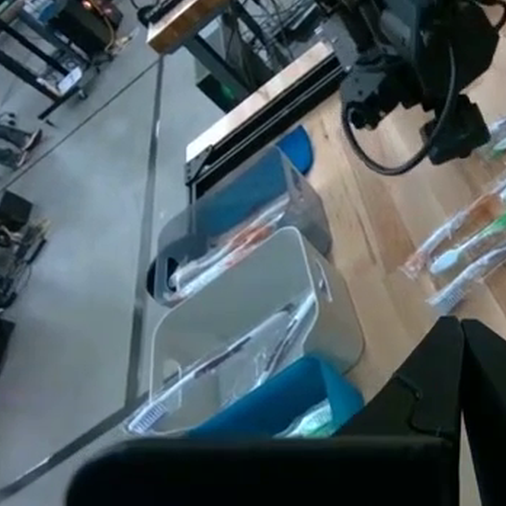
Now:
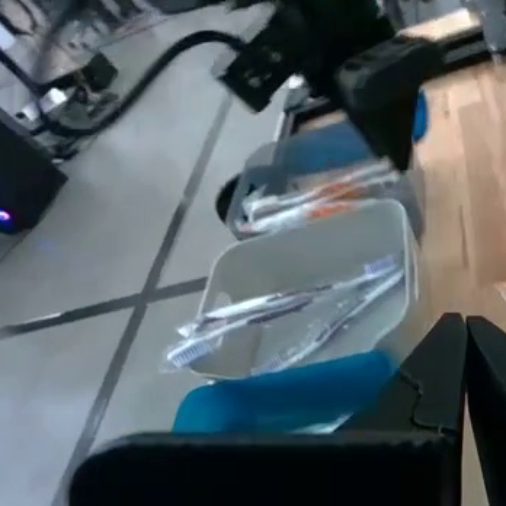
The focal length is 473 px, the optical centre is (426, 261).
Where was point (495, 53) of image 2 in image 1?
[350, 72]
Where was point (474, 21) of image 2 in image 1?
[329, 48]
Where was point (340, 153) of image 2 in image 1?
[246, 205]
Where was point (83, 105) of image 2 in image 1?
[7, 248]
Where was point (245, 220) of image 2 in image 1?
[172, 291]
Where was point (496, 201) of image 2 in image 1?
[384, 197]
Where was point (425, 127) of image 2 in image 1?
[311, 156]
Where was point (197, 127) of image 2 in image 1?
[127, 230]
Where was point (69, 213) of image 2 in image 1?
[26, 357]
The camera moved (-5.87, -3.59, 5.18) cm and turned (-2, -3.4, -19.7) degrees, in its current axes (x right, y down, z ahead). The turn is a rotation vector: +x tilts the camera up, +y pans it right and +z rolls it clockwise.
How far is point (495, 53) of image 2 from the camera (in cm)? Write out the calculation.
Match in image 1: (350, 72)
Lens distortion: small
Without the rotation = (350, 72) rotated by (2, 3.4, 19.7) degrees = (449, 44)
Shift in x = 449 - 495 = -46 px
Pixels from centre = 449 - 426 = 23 px
Depth = (focal length * move right - pixels from centre * move ahead) / shift = (473 * (-5.87) - 23 * 5.18) / (-46) = (-2776.51 - 119.14) / (-46) = -2895.65 / (-46) = 62.9 cm
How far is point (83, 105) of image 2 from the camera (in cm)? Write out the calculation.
Match in image 1: (7, 248)
Lens distortion: too large to triangulate
Depth ~ 361.6 cm
